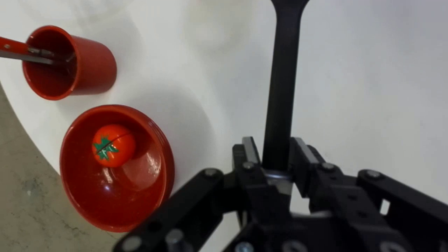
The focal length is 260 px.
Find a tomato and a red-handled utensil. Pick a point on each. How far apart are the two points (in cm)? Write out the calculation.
Tomato: at (114, 145), depth ≈ 32.1 cm
Red-handled utensil: at (13, 47), depth ≈ 29.6 cm
Difference in the image plane ≈ 15.5 cm
Depth difference = 32.1 − 29.6 = 2.5 cm
Distance = √(difference in the image plane² + depth difference²) = √(15.5² + 2.5²) = 15.7 cm
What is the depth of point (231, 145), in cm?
36.0
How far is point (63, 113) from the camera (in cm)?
43.2
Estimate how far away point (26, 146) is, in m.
1.574
